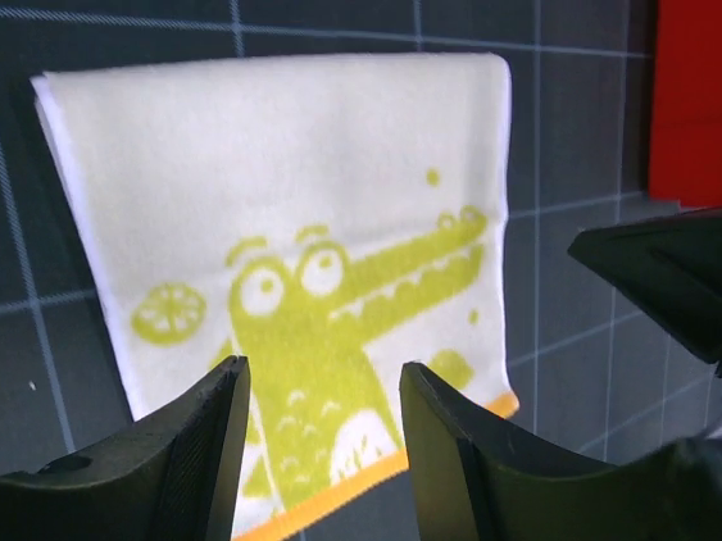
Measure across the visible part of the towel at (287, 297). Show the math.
Actual size ≈ 24.8 cm
Opposite edges: (270, 59), (305, 525)
Size in the image = √((305 - 270)² + (525 - 59)²) = 467 px
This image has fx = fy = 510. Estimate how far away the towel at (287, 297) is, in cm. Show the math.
Depth = focal length · actual size / size in the image = 510 · 24.8 / 467 = 27.1 cm
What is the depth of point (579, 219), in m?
0.388
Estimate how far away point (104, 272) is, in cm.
21.3
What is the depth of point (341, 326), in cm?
27.9
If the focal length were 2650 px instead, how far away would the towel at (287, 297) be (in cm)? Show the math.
Depth = focal length · actual size / size in the image = 2650 · 24.8 / 467 = 140.7 cm
